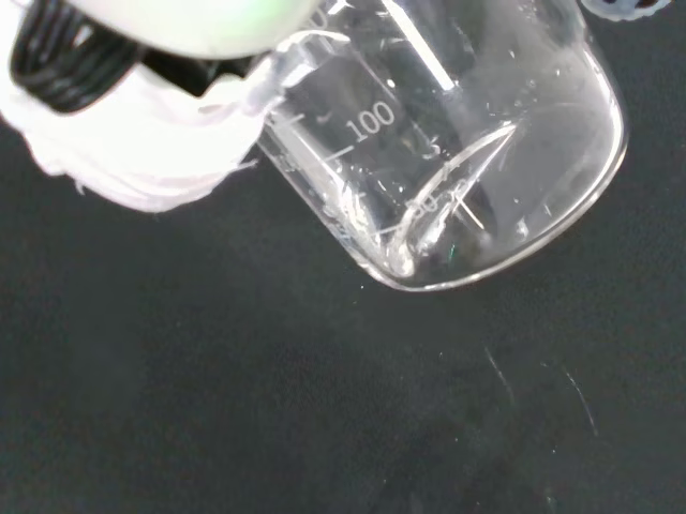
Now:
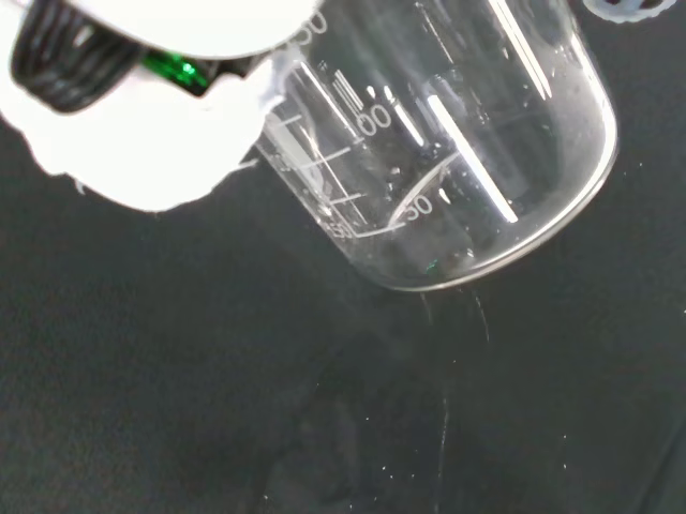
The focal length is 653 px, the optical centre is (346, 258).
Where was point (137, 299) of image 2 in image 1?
[172, 396]
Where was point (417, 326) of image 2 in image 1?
[502, 417]
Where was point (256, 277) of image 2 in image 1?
[302, 367]
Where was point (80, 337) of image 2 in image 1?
[112, 441]
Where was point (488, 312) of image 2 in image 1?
[591, 397]
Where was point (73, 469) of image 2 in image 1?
out of view
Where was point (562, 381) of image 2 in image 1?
out of view
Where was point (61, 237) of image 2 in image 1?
[92, 334]
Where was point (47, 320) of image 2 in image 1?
[77, 423]
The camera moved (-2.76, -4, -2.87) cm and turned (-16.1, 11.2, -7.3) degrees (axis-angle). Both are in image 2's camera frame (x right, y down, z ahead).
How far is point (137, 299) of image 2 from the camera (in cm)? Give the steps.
In image 1: (172, 396)
Lens distortion: small
Without the rotation = (172, 396) rotated by (16.1, -11.2, 7.3) degrees = (24, 181)
Disparity in y = 181 - 299 = -118 px
Pixels from centre = 181 - 258 = -77 px
Depth = (focal length * move down - pixels from centre * move ahead) / disparity = (653 * (-4) - (-77) * (-2.87)) / (-118) = (-2612 - 220.99) / (-118) = -2832.99 / (-118) = 24.0 cm
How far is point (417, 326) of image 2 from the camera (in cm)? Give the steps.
In image 1: (502, 417)
Lens distortion: small
Without the rotation = (502, 417) rotated by (16.1, -11.2, 7.3) degrees = (360, 238)
Disparity in y = 238 - 326 = -88 px
Pixels from centre = 238 - 258 = -20 px
Depth = (focal length * move down - pixels from centre * move ahead) / disparity = (653 * (-4) - (-20) * (-2.87)) / (-88) = (-2612 - 57.4) / (-88) = -2669.4 / (-88) = 30.3 cm
